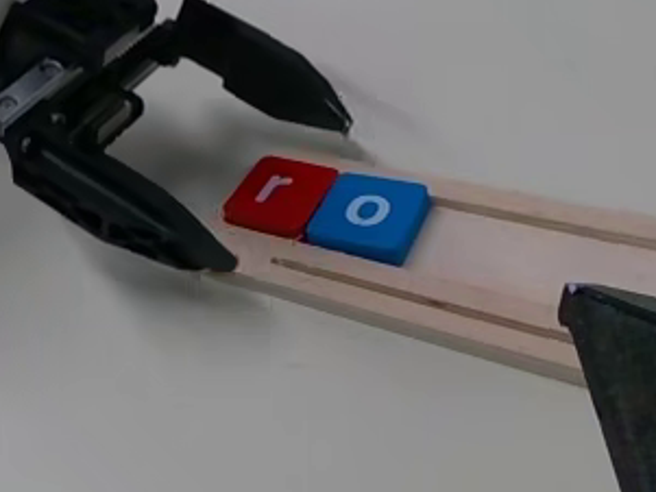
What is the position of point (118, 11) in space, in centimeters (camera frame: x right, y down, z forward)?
(-6.8, -7.7, 27.5)

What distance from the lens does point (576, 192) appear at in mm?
268

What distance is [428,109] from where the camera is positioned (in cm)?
30.8

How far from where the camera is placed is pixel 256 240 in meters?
0.272

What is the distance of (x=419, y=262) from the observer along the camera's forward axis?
0.843 ft

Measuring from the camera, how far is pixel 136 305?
0.261 metres

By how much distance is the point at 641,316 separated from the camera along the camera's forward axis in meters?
0.094

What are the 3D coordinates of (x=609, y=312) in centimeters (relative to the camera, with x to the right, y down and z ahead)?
(3.0, 0.7, 10.0)

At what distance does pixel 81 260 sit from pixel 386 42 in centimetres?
14.8

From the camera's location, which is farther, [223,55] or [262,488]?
[223,55]

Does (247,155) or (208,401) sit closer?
(208,401)

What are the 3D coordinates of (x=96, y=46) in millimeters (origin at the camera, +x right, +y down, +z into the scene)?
(-72, -63, 262)

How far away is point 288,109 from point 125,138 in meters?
0.070

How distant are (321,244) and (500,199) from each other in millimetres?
55

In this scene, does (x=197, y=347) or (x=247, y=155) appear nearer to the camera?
(x=197, y=347)

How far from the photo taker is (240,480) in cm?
21.2

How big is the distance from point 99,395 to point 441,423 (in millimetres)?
93

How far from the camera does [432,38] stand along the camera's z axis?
341 mm

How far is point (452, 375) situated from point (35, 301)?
0.133 meters

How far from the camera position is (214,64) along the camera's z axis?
12.07 inches

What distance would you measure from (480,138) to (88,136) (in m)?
0.128
